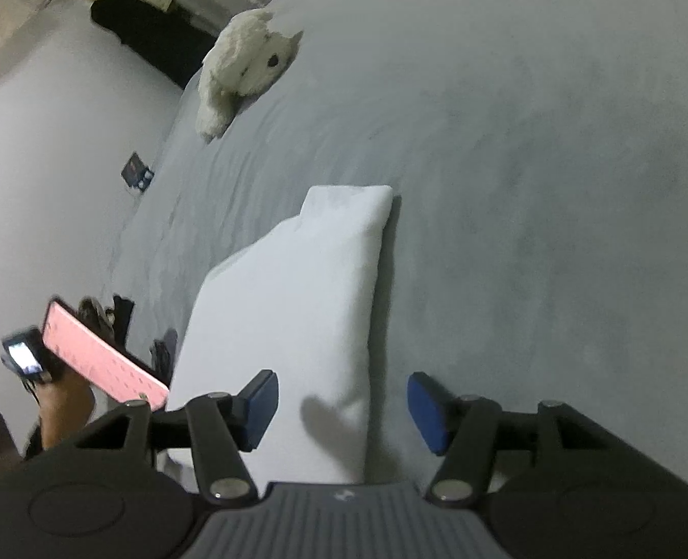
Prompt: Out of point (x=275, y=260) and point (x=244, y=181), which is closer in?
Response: Point (x=275, y=260).

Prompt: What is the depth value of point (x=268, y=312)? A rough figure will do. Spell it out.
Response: Twenty-two centimetres.

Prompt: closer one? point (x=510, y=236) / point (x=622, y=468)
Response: Point (x=622, y=468).

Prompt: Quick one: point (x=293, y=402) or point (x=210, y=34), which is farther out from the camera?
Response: Point (x=210, y=34).

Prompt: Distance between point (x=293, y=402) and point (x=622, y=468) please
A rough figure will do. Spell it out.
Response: Fifteen centimetres.

